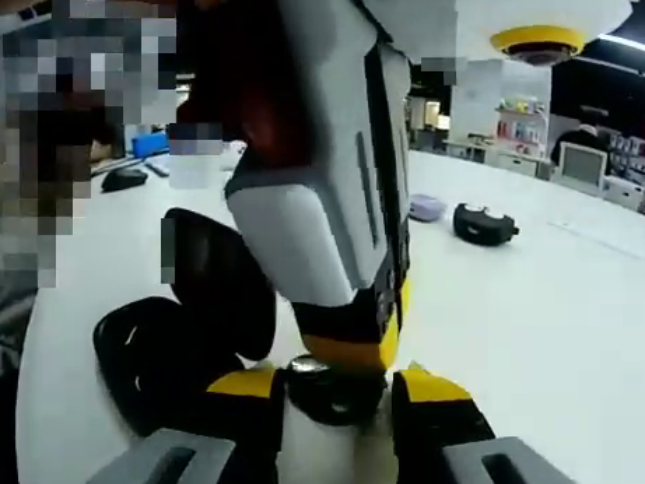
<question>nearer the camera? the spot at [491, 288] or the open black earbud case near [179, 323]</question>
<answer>open black earbud case near [179, 323]</answer>
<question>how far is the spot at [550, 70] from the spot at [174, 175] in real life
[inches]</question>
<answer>168</answer>
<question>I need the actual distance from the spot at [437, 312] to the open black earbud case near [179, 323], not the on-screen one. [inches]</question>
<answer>6</answer>
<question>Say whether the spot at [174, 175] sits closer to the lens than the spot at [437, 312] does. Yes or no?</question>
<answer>no</answer>
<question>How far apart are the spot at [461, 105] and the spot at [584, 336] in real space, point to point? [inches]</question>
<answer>226</answer>
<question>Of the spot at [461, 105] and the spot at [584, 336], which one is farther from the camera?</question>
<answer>spot at [461, 105]</answer>
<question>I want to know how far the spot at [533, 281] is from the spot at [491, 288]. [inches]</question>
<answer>2</answer>
